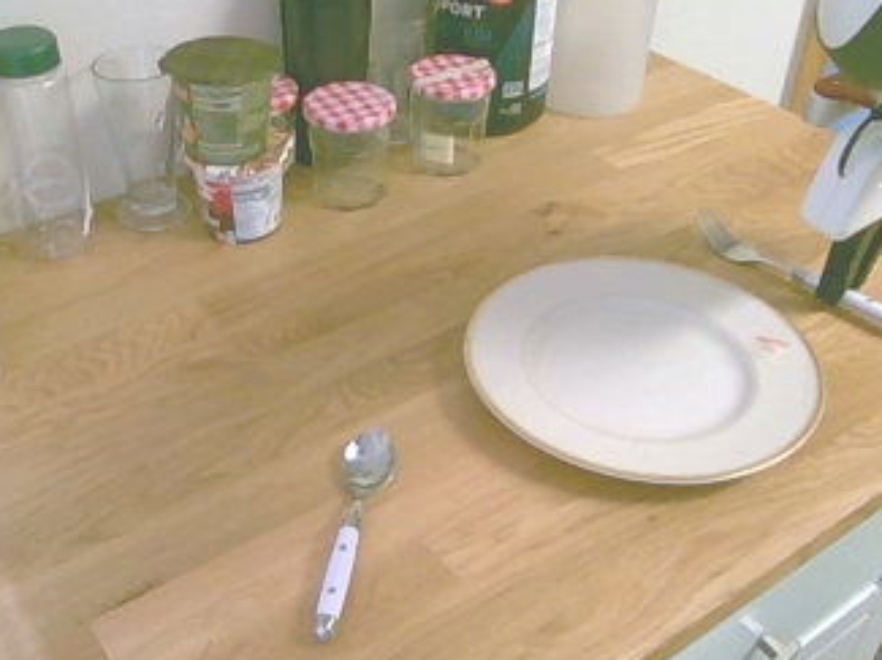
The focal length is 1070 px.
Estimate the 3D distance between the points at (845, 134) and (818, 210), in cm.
5.4
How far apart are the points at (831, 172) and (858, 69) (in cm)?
12.2
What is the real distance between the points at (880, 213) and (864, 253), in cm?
5.7
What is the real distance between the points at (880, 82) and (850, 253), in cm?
23.0
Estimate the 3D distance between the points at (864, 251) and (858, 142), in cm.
13.4
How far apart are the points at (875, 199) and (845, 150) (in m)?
0.058
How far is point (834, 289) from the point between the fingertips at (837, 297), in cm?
2.1
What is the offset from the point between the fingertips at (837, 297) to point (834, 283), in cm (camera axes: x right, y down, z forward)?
-1.1, -1.0, -2.0
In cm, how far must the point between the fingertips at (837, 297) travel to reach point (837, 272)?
3.5
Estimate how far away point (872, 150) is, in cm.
70.7
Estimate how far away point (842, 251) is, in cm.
82.2
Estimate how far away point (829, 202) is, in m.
0.732
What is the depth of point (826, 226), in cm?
73.9
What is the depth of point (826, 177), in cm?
72.9
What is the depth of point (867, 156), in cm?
70.8
